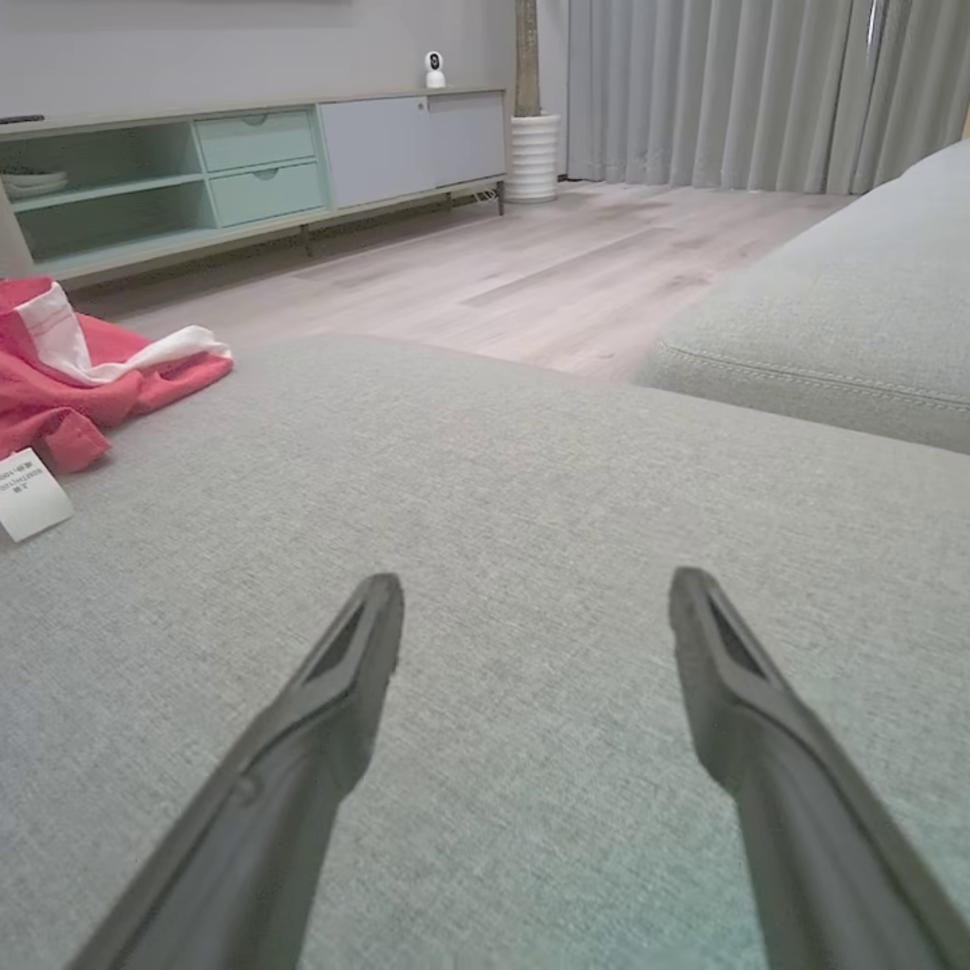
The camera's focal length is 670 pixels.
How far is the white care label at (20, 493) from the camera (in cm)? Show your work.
Physical size ≈ 3.2 cm
Endpoints: (0, 461), (44, 529)
Size in the image = sqrt((44 - 0)^2 + (529 - 461)^2) = 81 px
Distance from the camera = focal length * physical size / size in the image = 670 * 3.2 / 81 = 26.5 cm
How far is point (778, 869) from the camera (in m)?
0.067
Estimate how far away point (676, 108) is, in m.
3.361
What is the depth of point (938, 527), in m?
0.228
